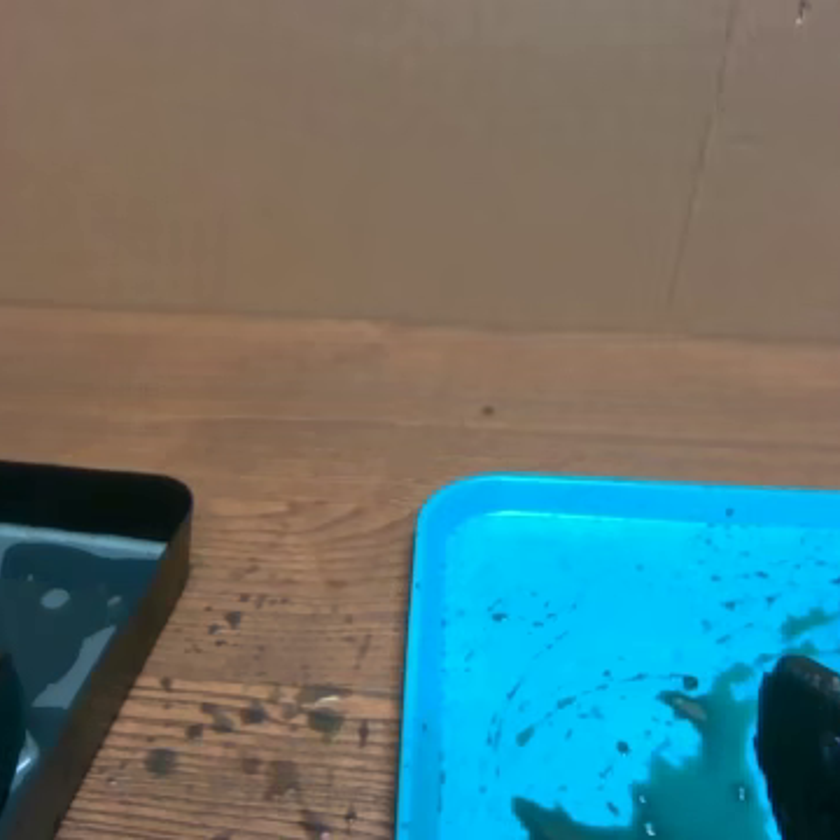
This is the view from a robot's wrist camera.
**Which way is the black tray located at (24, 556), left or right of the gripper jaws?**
Confirmed: left.

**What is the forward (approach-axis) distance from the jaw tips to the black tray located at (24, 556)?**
Roughly 21.9cm ahead of the tips.

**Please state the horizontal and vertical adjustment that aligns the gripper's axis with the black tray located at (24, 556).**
It's 17.2cm left and 14.0cm down.

